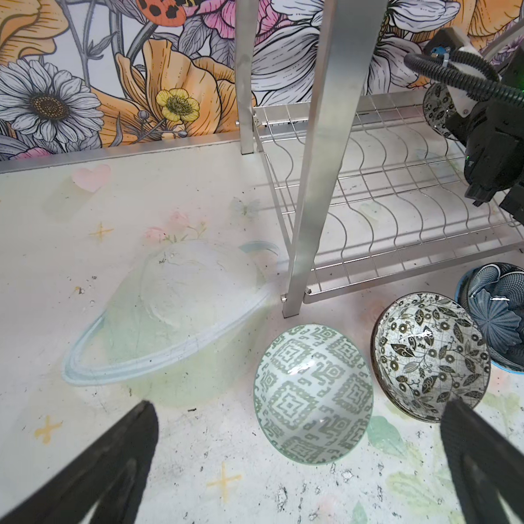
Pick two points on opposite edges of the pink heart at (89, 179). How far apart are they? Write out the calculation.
Actual span ≈ 4.8 cm
Edges: (75, 182), (109, 176)
Span in pixels = √((109 - 75)² + (182 - 176)²) = 35 px
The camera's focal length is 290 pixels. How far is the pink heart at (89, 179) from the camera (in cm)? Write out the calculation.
Distance = focal length · actual span / span in pixels = 290 · 4.8 / 35 = 39.8 cm
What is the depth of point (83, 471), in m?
0.065
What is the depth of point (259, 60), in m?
0.438
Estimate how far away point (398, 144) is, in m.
0.530
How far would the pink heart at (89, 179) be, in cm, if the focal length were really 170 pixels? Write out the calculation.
Distance = focal length · actual span / span in pixels = 170 · 4.8 / 35 = 23.3 cm
